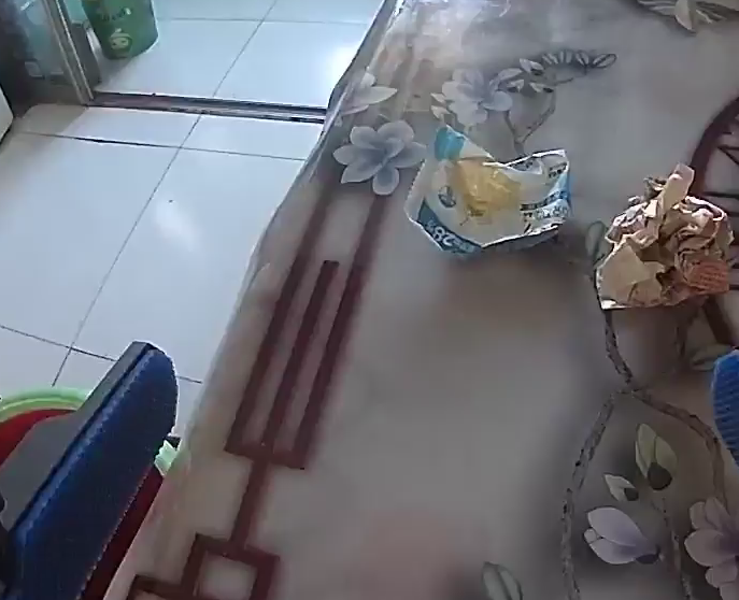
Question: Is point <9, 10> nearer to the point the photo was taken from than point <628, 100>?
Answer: Nope.

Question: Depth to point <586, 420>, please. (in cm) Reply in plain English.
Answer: The camera is 30cm from point <586, 420>.

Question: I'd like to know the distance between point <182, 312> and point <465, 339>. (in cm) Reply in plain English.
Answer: Roughly 103cm.

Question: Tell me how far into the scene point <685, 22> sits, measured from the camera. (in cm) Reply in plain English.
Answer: It's 49cm away.

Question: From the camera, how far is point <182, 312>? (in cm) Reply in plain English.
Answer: Roughly 128cm from the viewpoint.

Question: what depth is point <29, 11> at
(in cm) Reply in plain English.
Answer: About 151cm from the camera.

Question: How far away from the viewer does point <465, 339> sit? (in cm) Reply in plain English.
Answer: 34cm or so.

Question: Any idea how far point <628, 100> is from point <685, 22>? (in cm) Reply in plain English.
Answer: roughly 14cm

